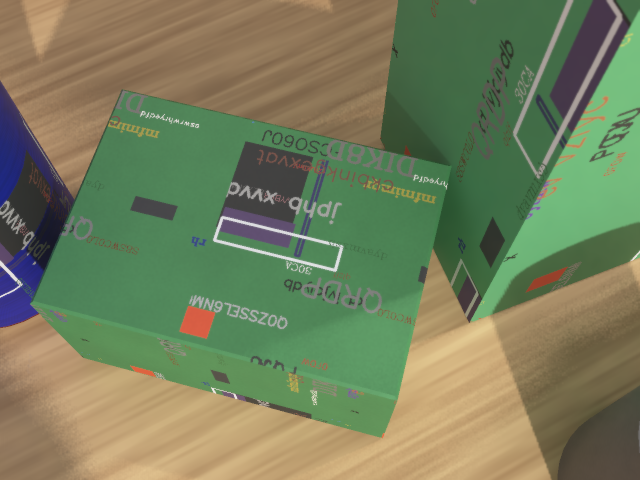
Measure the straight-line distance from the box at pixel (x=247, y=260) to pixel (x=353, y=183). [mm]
34 mm
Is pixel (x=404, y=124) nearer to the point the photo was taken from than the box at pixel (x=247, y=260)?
no
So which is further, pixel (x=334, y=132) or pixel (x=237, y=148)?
pixel (x=334, y=132)
